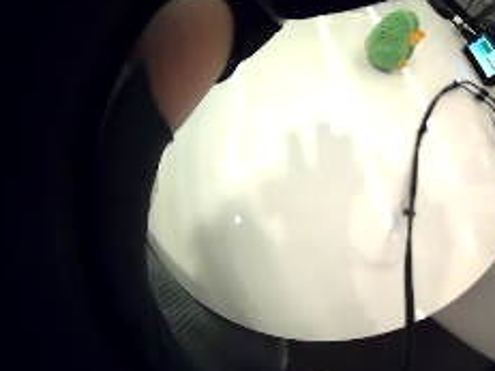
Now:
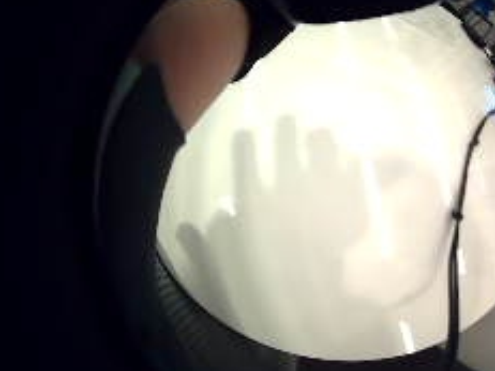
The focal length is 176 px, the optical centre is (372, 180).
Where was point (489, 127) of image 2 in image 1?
[456, 100]
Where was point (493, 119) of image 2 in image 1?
[463, 90]
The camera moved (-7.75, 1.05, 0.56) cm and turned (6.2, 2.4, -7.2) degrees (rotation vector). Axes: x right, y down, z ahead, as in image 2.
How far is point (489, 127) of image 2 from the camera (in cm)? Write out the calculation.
Match in image 1: (456, 100)
Lens distortion: too large to triangulate
Depth by eye: about 29.1 cm
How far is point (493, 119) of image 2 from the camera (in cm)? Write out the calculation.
Match in image 1: (463, 90)
Lens distortion: too large to triangulate
Depth by eye: about 30.7 cm
